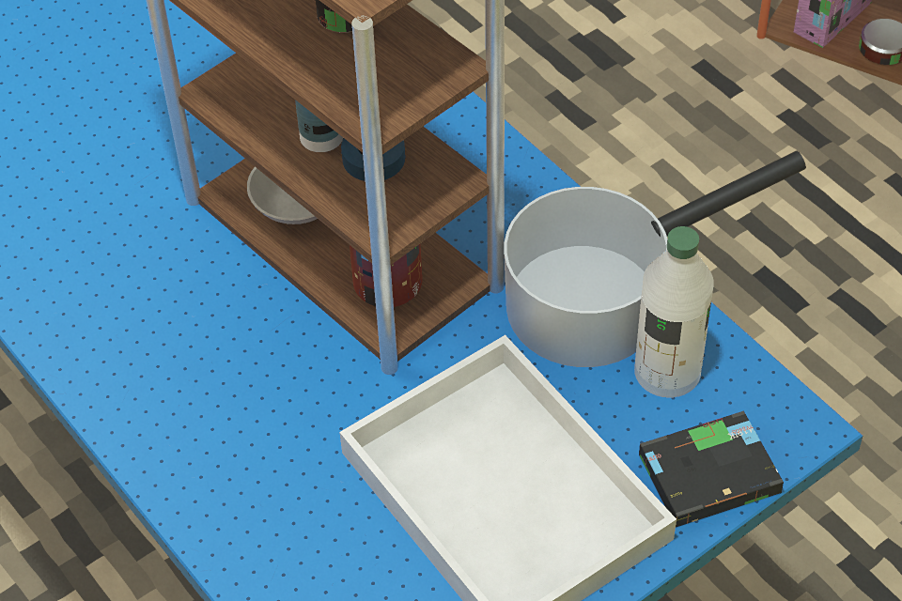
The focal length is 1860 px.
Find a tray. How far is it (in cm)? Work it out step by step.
Pixel: (506, 483)
Opposite edges: (424, 382), (595, 591)
Size in pixels = sqrt((595 - 424)^2 + (591 - 382)^2) = 270 px
Actual size: about 27.9 cm
Depth = focal length * actual size / size in pixels = 1860 * 27.9 / 270 = 192.2 cm
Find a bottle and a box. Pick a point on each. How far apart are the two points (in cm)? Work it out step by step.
Bottle: pixel (674, 317), depth: about 180.5 cm
Box: pixel (710, 469), depth: about 182.9 cm
Difference in the image plane: about 15.4 cm
Depth difference = 182.9 - 180.5 = 2.4 cm
Straight-line distance = sqrt(difference in the image plane^2 + depth difference^2) = sqrt(15.4^2 + 2.4^2) = 15.6 cm
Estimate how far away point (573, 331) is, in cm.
188.7
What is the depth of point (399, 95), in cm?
172.5
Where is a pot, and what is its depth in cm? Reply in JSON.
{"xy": [598, 264], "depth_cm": 201.6}
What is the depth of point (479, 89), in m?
3.15
